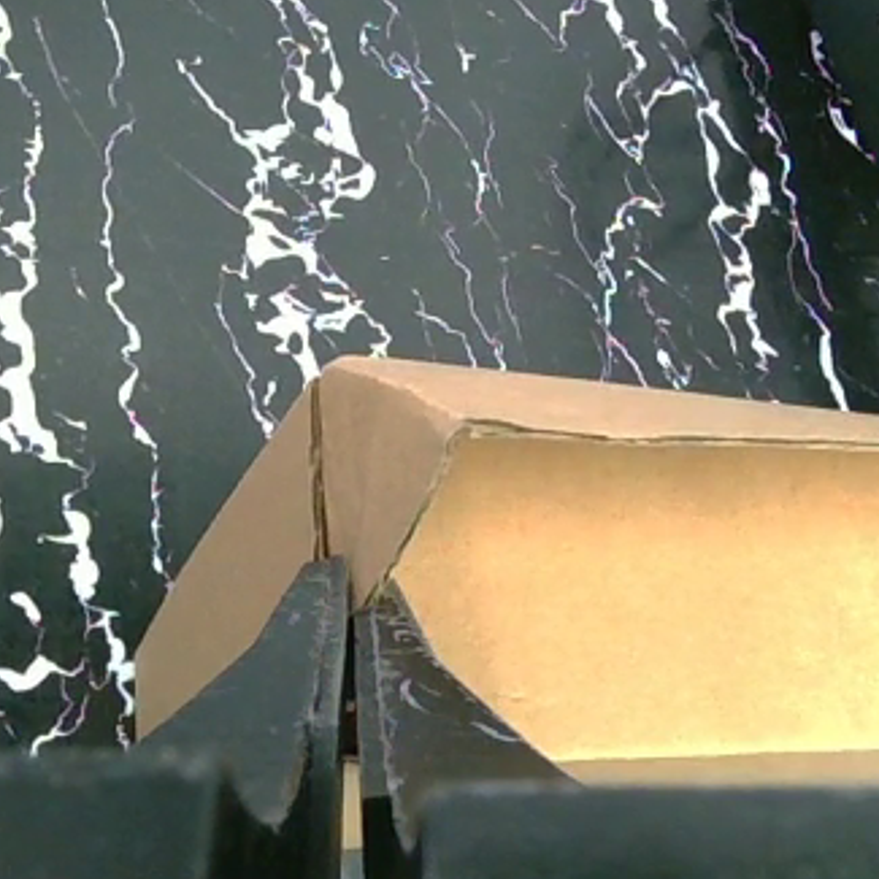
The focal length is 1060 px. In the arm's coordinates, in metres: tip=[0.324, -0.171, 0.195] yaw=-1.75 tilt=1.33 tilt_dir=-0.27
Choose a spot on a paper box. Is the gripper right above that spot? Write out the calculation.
Paper box: pixel (688, 588)
Going straight down, the gripper lands at: (141, 788)
Offset right in the image ≈ 0.062 m
Offset up in the image ≈ 0.012 m
Image right, in the arm's axes = (cos(yaw), sin(yaw)) = (cos(-1.75), sin(-1.75)) = (-0.178, -0.984)
Image up, in the arm's axes = (-sin(yaw), cos(yaw)) = (0.984, -0.178)
Move = offset right * image right + offset up * image up = 0.062 * (-0.178, -0.984) + 0.012 * (0.984, -0.178) = (0.001, -0.063) m
Target = tip + move = (0.324, -0.171) + (0.001, -0.063) = (0.325, -0.234) m
Distance to move = sqrt(0.001^2 + (-0.063)^2) = 0.063 m
Lined up (within 0.02 m)? 0.063 >= 0.02, so no
